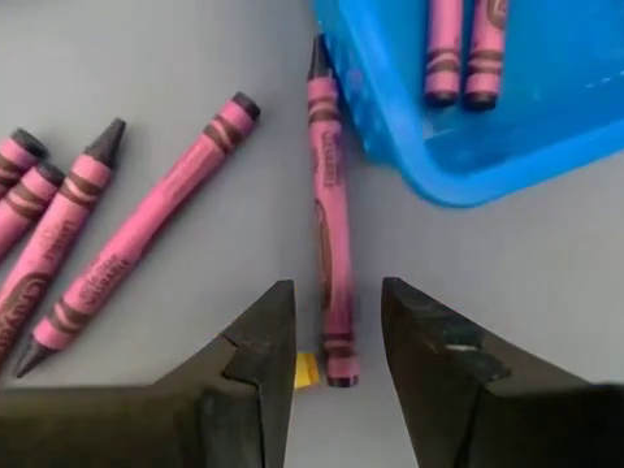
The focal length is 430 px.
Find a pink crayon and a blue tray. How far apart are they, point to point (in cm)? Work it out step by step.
Pink crayon: pixel (61, 325), depth ≈ 10.7 cm
Blue tray: pixel (607, 77), depth ≈ 11.9 cm
Difference in the image plane ≈ 16.2 cm
Depth difference = 11.9 - 10.7 = 1.2 cm
Total distance = sqrt(difference in the image plane^2 + depth difference^2) = sqrt(16.2^2 + 1.2^2) = 16.2 cm
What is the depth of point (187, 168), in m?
0.110
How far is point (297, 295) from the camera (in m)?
0.115
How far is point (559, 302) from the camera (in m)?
0.118
